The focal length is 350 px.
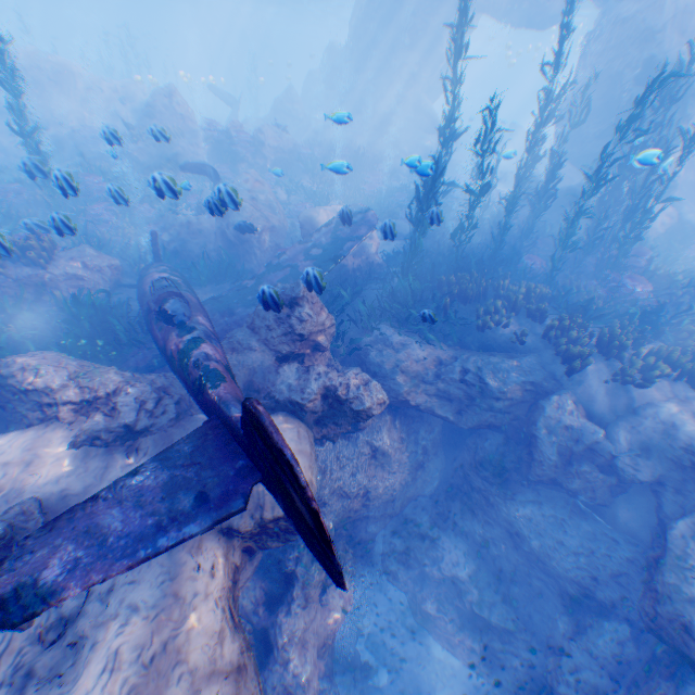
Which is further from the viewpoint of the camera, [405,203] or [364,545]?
[405,203]

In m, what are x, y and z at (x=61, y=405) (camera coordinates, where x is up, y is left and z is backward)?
(-0.99, 4.90, -5.95)

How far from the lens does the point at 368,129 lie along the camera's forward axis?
2889 centimetres

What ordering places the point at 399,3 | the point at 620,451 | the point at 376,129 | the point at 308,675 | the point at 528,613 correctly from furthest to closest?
1. the point at 376,129
2. the point at 399,3
3. the point at 528,613
4. the point at 620,451
5. the point at 308,675

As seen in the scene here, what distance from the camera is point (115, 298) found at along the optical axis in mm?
10445

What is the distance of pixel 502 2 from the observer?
821 inches

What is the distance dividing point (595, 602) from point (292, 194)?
68.2 feet

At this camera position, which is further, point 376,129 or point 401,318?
point 376,129

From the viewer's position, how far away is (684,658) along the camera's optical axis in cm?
602

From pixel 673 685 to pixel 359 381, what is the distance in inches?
304

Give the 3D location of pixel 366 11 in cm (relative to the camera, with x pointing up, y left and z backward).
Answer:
(2475, -140, -2559)

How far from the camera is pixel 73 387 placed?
6094 mm

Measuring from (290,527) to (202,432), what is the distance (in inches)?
83.7

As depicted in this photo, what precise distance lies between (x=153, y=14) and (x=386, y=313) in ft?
317

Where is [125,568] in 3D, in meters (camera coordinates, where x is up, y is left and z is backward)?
(-2.04, 2.05, -3.20)

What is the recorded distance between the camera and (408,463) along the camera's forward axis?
979 cm

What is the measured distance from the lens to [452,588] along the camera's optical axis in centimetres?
1051

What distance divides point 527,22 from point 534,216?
1824 cm

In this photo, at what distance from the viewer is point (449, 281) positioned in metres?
11.1

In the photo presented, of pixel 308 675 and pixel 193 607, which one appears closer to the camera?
pixel 193 607

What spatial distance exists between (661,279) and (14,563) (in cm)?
1734

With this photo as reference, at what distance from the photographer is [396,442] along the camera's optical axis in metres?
9.54

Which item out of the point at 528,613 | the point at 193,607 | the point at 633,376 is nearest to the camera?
the point at 193,607
